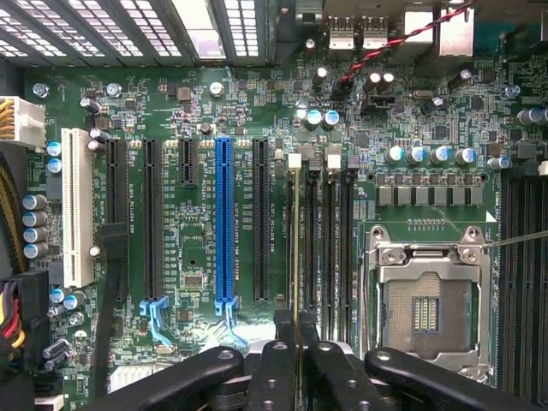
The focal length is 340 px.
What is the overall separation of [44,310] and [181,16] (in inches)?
6.75

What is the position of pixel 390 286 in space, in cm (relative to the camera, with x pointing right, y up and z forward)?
(6.8, -4.4, 19.3)

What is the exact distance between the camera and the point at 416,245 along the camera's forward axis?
19.0 cm

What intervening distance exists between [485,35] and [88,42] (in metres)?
0.209

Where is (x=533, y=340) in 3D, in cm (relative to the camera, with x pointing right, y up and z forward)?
(15.3, -7.7, 19.6)

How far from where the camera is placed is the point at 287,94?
0.634 ft

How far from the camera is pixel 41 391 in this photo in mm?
191

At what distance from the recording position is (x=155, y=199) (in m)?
0.188

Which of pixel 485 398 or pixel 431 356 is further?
pixel 431 356

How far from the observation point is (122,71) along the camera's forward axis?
192 millimetres

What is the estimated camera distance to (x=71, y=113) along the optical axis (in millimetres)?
192

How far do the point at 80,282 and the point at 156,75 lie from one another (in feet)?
0.403

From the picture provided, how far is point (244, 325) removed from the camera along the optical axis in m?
0.197

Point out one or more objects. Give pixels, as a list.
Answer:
- ram [297,258]

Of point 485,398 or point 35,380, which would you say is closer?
point 485,398

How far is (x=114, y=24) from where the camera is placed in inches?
5.77

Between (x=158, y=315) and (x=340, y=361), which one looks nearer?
(x=340, y=361)

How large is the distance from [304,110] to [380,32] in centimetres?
5.6
